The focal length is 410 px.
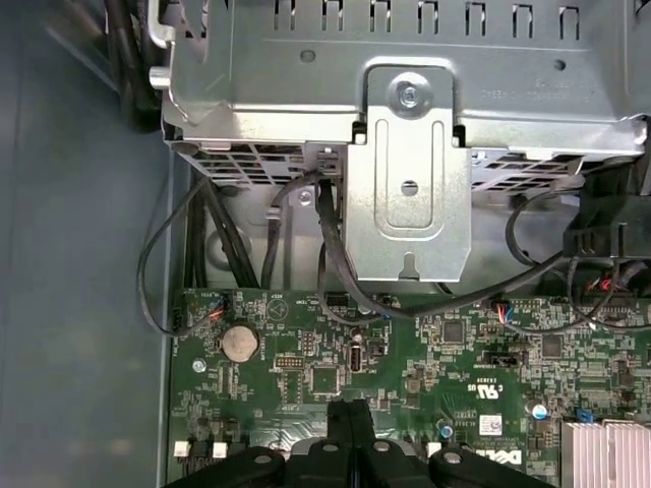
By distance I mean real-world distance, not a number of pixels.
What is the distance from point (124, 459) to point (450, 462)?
156 millimetres

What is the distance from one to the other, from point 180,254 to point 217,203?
0.125 feet

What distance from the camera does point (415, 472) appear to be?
0.093 m

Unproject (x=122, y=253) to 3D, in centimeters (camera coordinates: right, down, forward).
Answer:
(-9.0, 0.2, 17.9)

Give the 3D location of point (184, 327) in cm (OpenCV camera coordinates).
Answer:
(-7.9, 4.6, 23.0)

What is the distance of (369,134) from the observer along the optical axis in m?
0.156

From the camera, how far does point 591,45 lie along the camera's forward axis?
0.158m

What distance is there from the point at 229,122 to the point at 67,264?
0.078 meters

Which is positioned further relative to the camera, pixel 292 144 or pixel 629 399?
pixel 629 399

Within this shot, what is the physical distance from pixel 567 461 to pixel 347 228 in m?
0.194

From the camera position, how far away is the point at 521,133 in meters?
0.159

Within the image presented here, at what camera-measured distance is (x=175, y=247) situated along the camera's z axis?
236 millimetres

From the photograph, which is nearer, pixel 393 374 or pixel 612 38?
pixel 612 38

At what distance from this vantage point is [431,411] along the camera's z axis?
23.1cm

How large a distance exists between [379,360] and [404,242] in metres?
0.103

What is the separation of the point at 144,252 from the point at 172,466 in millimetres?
125

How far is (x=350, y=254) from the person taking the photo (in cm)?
15.4

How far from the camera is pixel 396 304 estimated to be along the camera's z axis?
0.234 metres

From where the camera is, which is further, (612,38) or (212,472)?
(612,38)

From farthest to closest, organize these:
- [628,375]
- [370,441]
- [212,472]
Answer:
[628,375] > [370,441] > [212,472]

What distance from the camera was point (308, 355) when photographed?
0.233 meters

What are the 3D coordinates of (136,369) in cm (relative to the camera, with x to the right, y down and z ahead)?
(-9.1, 5.9, 19.5)

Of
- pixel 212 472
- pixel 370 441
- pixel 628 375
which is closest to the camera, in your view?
pixel 212 472
